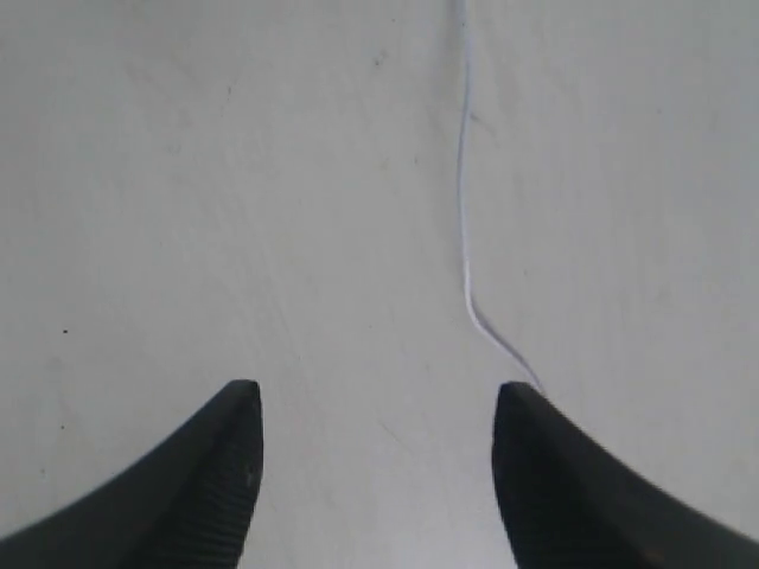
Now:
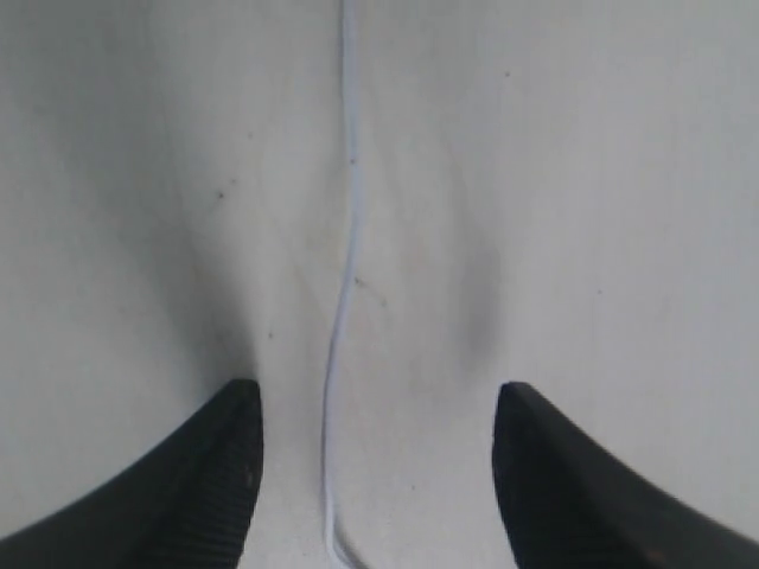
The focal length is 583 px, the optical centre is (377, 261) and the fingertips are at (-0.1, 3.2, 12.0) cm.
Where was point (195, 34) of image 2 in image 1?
out of view
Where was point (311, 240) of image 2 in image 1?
[437, 89]
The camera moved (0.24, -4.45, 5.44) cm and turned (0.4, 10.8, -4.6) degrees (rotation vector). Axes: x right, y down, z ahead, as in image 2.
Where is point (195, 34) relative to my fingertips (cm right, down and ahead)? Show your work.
In image 1: out of view, so can't triangulate
Depth by eye ≈ 10.6 cm
Right of the camera = (x − centre x) × depth / focal length = (195 − 377) × 10.6 / 583 = -3.3 cm
Down from the camera = (y − centre y) × depth / focal length = (34 − 261) × 10.6 / 583 = -4.1 cm
Offset = (right, down, depth) − fingertips = (-3.3, -4.1, 10.6) − (-0.1, 3.2, 12.0) = (-3.2, -7.3, -1.4) cm
Between the fingers? no
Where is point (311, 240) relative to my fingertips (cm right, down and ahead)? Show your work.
In image 1: (437, 89)
Lens distortion: small
With the camera's turn undone = (437, 89) rotated by (-0.4, -10.8, 4.6) degrees = (340, 95)
Shift in y = 95 − 240 = -145 px
Pixels from centre = 95 − 261 = -166 px
Depth = (focal length × move down − pixels from centre × move ahead) / shift = (583 × (-4.45) − (-166) × 5.44) / (-145) = (-2594.35 − (-903.04)) / (-145) = -1691.31 / (-145) = 11.7 cm
Right of the camera = (x − centre x) × depth / focal length = (311 − 377) × 11.7 / 583 = -1.3 cm
Down from the camera = (y − centre y) × depth / focal length = (240 − 261) × 11.7 / 583 = -0.4 cm
Offset = (right, down, depth) − fingertips = (-1.3, -0.4, 11.7) − (-0.1, 3.2, 12.0) = (-1.2, -3.6, -0.3) cm
Between the fingers? no
